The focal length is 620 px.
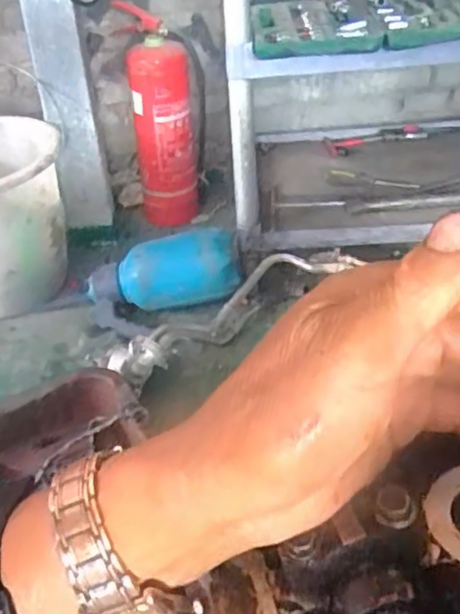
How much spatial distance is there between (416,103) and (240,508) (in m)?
0.854

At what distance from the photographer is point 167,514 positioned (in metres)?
0.207

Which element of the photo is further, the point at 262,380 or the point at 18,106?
the point at 18,106

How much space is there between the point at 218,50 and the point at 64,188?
0.446 metres

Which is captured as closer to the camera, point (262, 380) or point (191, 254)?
point (262, 380)

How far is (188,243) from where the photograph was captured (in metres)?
1.135

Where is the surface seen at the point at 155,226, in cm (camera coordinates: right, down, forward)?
(-17.6, -18.9, 143.4)

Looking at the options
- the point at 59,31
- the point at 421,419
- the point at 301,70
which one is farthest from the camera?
the point at 59,31

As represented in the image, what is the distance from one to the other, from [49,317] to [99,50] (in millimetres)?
576

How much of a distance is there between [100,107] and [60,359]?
0.638 m

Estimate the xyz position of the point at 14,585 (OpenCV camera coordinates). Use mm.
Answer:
(-75, 95, 221)

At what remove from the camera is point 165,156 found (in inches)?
51.19

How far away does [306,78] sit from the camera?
91.3 cm

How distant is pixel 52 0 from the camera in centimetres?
109.6

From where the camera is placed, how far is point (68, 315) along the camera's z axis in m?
1.163

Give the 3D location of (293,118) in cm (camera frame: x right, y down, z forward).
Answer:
(10.4, -31.2, 100.7)

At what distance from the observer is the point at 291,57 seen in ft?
2.946

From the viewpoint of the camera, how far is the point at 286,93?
96.0cm

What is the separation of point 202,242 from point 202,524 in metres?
0.944

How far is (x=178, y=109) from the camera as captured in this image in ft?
4.037

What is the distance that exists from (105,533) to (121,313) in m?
0.955

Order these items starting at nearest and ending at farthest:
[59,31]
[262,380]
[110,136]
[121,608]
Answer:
1. [262,380]
2. [121,608]
3. [59,31]
4. [110,136]

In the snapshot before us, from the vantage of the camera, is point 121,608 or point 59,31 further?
point 59,31
